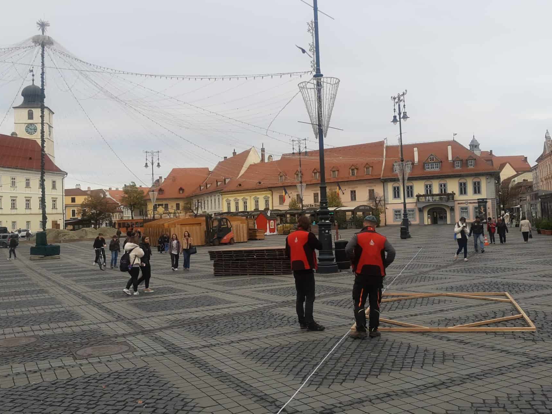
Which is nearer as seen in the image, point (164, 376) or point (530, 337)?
point (164, 376)

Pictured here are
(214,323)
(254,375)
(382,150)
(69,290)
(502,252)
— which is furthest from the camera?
(382,150)

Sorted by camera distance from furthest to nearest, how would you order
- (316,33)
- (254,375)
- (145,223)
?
(145,223)
(316,33)
(254,375)

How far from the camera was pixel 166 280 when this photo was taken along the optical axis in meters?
16.1

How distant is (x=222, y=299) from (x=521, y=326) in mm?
6096

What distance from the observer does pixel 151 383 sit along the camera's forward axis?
18.0ft

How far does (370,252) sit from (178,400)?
11.5ft

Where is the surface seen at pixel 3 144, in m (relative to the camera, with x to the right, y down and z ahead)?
(-40.81, -9.42, 75.98)

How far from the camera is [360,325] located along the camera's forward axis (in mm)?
7347

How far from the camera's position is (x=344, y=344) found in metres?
6.95

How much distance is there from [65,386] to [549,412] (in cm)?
466

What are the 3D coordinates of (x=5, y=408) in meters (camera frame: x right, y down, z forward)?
(-2.57, 1.91, 4.82)

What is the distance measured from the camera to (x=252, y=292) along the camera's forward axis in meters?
12.4

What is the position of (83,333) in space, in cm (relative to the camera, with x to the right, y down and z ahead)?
(-305, 201, 813)

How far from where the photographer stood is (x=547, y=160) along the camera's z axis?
267 ft

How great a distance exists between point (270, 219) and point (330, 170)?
27.2 m

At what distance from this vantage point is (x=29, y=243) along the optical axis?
54297 mm

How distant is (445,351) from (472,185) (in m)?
65.0

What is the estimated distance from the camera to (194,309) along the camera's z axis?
1022 centimetres

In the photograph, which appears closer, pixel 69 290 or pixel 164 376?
pixel 164 376

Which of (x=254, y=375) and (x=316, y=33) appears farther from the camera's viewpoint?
(x=316, y=33)

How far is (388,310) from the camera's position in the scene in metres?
9.34

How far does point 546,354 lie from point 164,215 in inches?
2493
